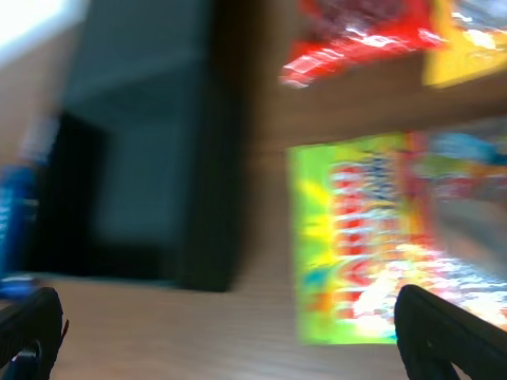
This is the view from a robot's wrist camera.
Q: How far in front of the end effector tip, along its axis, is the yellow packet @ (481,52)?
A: Looks like 16.5 centimeters.
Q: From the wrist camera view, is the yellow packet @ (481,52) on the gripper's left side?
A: No
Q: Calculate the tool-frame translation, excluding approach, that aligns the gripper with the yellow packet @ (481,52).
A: The gripper should go 16.6 centimeters to the right and 6.0 centimeters up.
